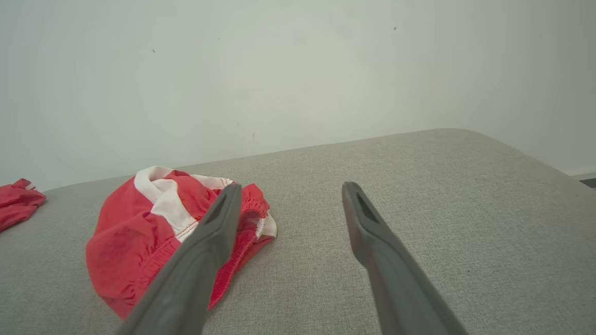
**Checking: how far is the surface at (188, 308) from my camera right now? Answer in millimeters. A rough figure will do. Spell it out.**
sixty-two millimetres

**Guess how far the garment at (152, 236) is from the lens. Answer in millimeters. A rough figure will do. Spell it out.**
two hundred four millimetres

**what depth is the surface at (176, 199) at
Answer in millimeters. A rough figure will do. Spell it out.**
two hundred fourteen millimetres

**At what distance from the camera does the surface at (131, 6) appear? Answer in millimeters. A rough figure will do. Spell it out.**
five hundred eighty-seven millimetres

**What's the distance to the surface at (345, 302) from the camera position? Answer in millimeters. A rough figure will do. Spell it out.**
two hundred six millimetres

